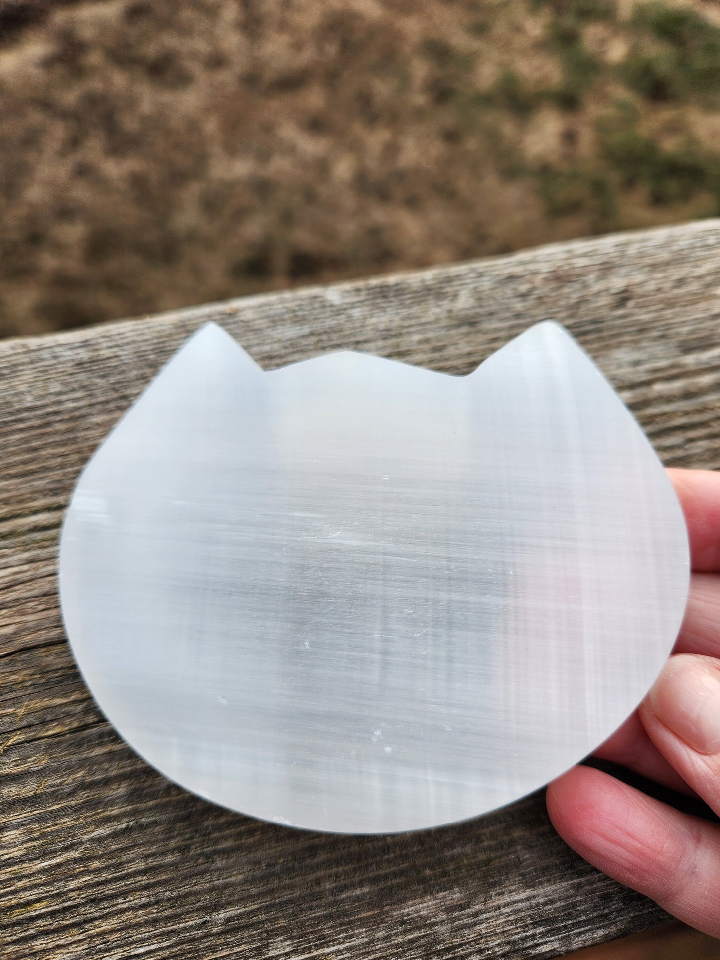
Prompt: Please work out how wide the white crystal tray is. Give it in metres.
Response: 0.095 meters

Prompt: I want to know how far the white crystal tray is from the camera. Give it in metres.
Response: 0.121 meters

